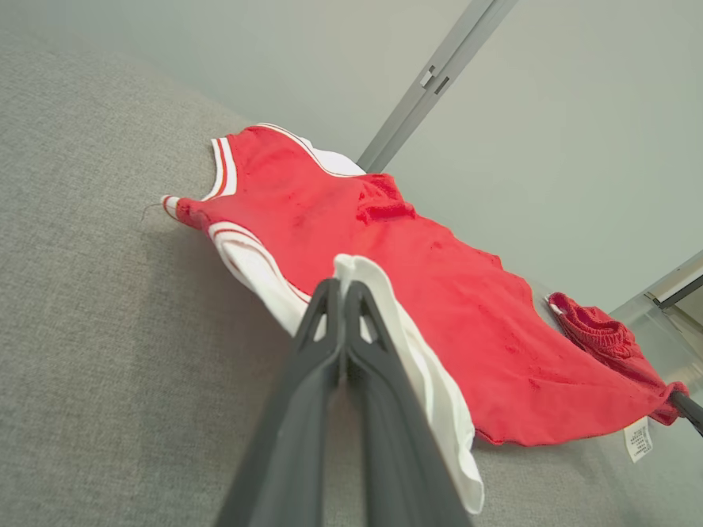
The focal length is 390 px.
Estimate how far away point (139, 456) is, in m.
0.15
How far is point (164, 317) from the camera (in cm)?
18.6
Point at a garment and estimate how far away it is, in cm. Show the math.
Pixel: (306, 212)
Edges: (215, 149), (604, 434)
Apparent span = sqrt((604 - 215)^2 + (434 - 149)^2) = 482 px
Physical span: about 37.3 cm
Depth = focal length * physical span / apparent span = 390 * 37.3 / 482 = 30.2 cm
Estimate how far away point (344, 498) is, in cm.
18.2
